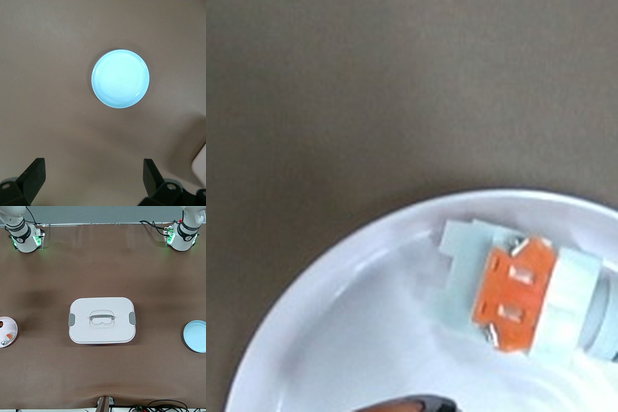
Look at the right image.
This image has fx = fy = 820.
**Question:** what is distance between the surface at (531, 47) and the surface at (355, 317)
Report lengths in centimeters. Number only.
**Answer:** 10.6

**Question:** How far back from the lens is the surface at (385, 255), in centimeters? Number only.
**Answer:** 26.6

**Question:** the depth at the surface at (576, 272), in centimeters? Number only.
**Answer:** 24.6

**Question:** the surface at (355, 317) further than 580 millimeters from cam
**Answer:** no

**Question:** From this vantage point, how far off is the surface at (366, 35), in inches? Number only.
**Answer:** 10.8

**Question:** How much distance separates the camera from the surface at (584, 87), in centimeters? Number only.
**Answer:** 27.3

